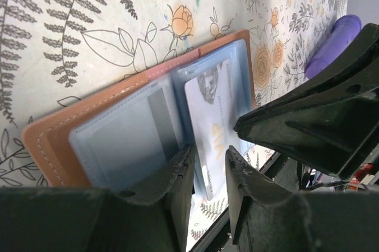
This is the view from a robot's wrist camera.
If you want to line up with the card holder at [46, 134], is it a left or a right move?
Left
